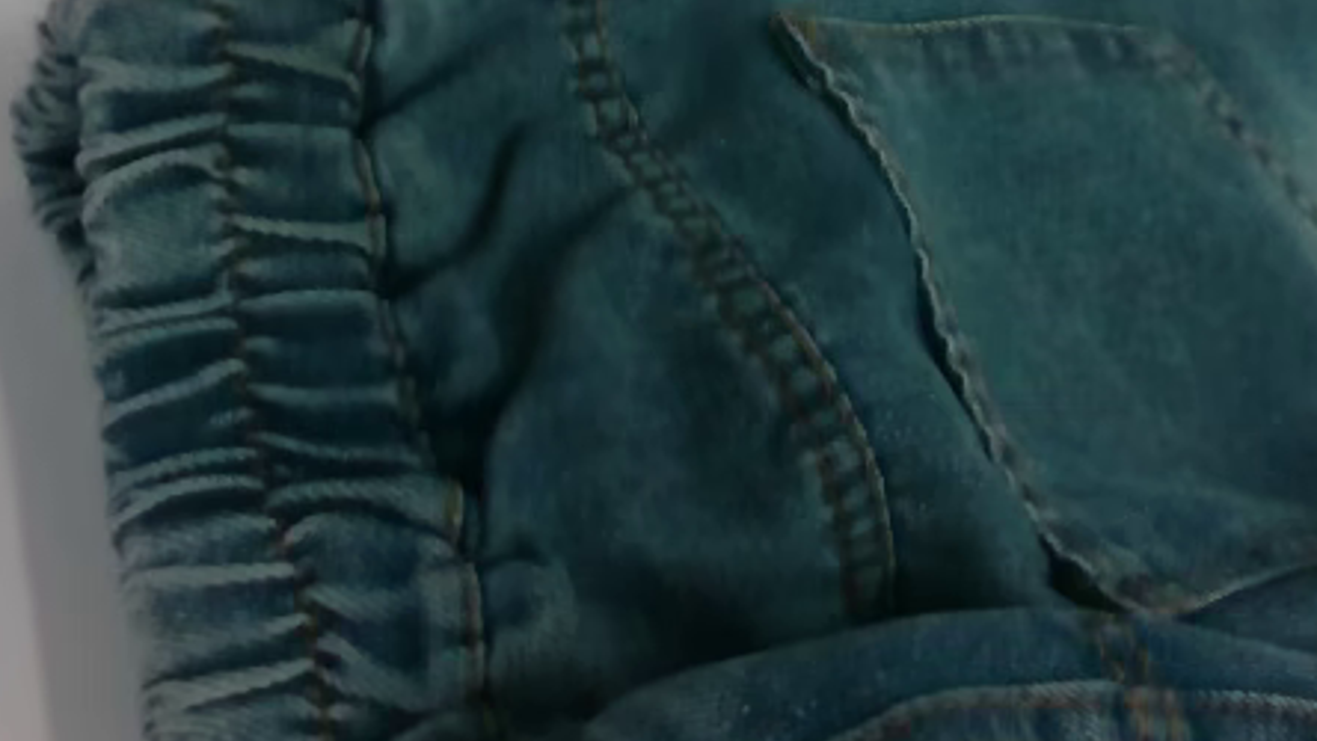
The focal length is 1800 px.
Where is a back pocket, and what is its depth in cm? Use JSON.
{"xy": [1155, 321], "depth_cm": 32.4}
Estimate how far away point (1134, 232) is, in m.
0.332
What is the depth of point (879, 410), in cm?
26.7
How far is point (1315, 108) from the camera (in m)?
0.378
